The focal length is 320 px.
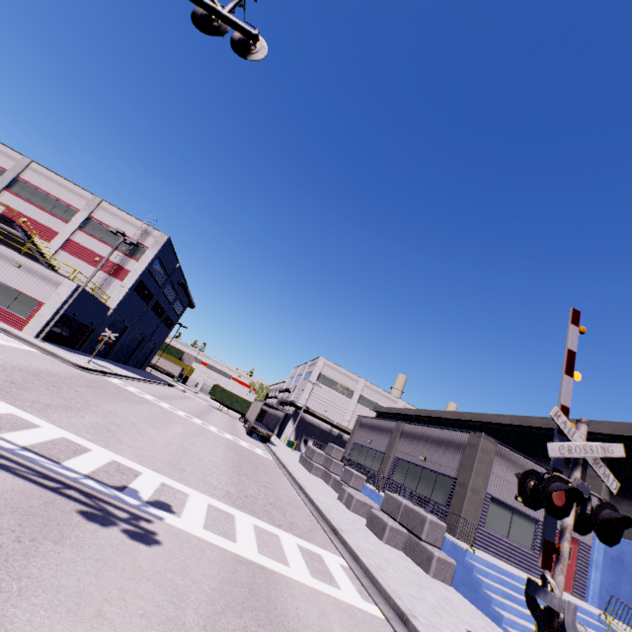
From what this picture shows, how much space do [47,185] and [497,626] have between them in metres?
48.4

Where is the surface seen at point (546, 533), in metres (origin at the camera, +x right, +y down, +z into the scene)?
(4.20, 3.97, 5.76)

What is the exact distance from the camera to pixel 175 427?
17844mm

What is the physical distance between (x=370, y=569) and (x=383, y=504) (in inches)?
321

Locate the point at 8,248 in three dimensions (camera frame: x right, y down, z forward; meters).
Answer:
(-23.79, -5.23, 24.44)

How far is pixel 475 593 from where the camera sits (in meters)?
11.0

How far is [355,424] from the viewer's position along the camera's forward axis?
31.5m

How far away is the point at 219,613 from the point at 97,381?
19.7 m

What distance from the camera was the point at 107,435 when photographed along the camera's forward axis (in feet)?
33.5

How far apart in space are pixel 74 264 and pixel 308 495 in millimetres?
33267

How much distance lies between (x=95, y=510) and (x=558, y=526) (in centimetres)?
2102

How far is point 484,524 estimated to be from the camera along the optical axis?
1549 centimetres

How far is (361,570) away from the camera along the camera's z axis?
941cm

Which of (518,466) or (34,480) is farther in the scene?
(518,466)

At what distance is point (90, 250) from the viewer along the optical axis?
110ft

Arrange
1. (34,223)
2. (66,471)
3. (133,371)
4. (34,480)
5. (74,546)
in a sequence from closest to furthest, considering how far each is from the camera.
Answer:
1. (74,546)
2. (34,480)
3. (66,471)
4. (34,223)
5. (133,371)

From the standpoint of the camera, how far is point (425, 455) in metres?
19.9

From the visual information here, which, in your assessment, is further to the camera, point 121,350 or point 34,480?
point 121,350

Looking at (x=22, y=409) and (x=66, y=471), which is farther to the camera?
(x=22, y=409)

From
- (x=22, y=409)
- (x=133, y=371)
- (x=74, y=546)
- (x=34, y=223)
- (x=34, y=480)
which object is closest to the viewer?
(x=74, y=546)

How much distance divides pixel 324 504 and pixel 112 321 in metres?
30.4

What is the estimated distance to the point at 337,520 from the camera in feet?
43.8

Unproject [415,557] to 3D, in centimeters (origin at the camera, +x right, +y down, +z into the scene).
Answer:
(406, 987, 1291)
